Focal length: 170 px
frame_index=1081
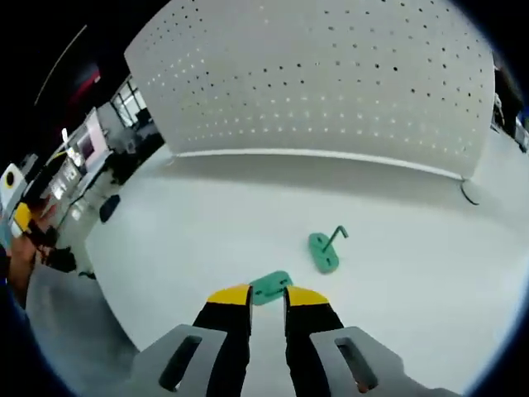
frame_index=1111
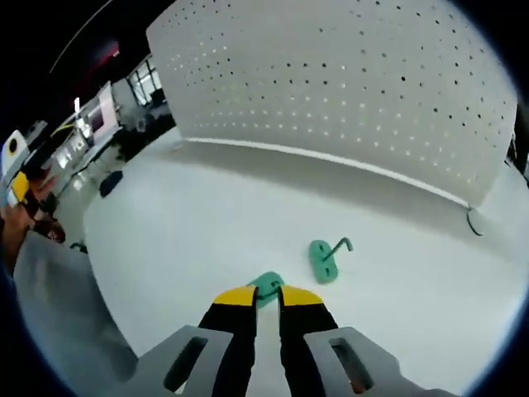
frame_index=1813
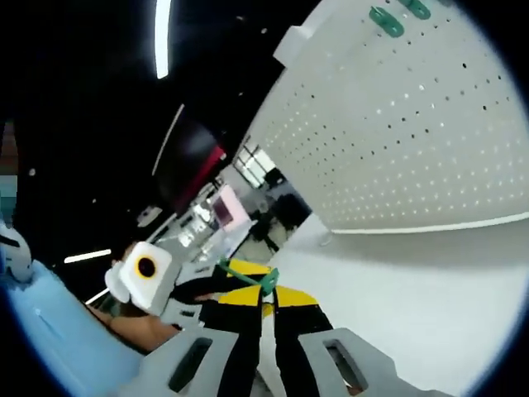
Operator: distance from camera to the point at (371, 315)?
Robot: 7.6 inches.
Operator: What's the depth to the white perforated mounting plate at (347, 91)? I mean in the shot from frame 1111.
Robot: 6.8 inches.
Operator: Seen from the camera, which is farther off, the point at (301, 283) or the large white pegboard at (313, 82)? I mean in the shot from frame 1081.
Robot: The large white pegboard at (313, 82).
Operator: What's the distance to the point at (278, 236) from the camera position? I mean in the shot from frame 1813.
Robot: 131.6 inches.
